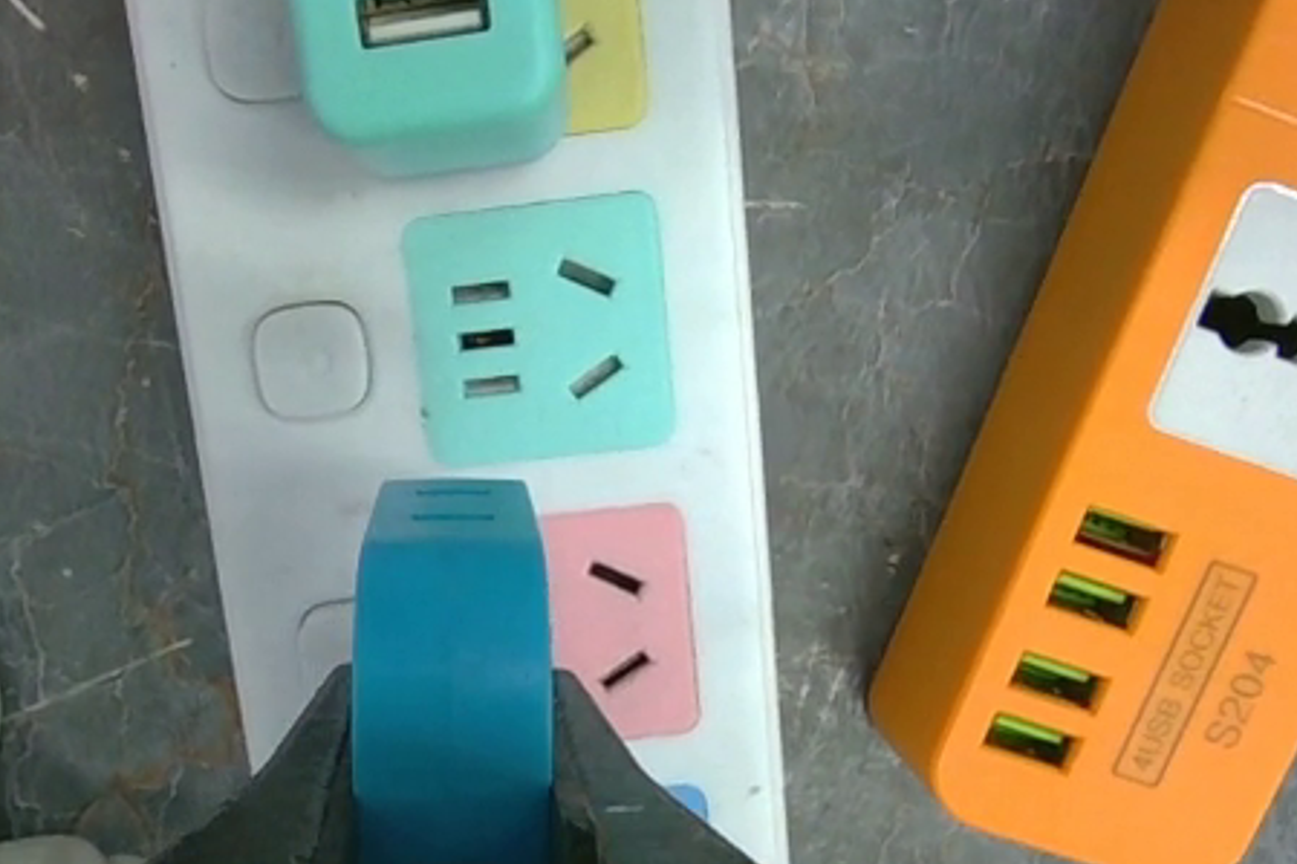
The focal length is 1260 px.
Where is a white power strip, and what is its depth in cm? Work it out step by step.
Location: (298, 241)
Edge pixels: (188, 375), (752, 336)
Apparent span = √((752 - 188)² + (375 - 336)²) = 565 px
Real span ≈ 7.7 cm
Distance from the camera = focal length × real span / apparent span = 1260 × 7.7 / 565 = 17.2 cm
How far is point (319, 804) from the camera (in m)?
0.098
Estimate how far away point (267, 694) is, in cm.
18.1
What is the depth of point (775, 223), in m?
0.192
